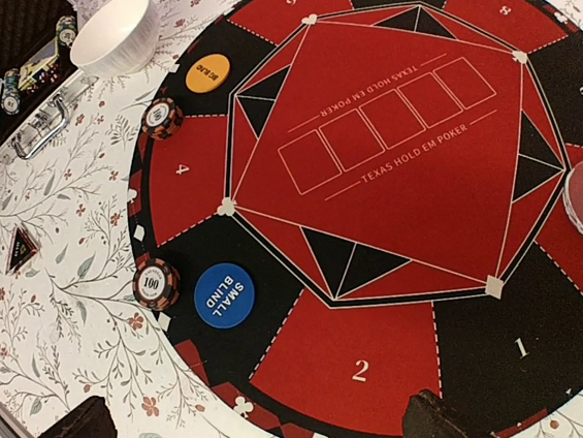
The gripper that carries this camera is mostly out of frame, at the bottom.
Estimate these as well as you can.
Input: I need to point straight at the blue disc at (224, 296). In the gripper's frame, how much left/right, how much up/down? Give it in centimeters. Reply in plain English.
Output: Aligning the claw with the blue disc at (224, 296) in the gripper frame takes 2.3 centimeters to the left and 6.1 centimeters down.
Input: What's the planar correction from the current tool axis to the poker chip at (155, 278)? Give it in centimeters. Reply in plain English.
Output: The sideways and vertical offset from the gripper's axis to the poker chip at (155, 278) is 7.8 centimeters to the left and 5.4 centimeters down.
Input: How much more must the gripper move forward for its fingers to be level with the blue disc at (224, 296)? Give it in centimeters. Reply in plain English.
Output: In the gripper's forward direction, the gap from the tips to the blue disc at (224, 296) measures 15.1 centimeters.
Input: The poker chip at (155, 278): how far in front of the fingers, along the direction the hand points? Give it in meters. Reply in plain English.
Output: Moving straight along its axis, the tool tip reaches the level of the poker chip at (155, 278) after 0.165 meters.
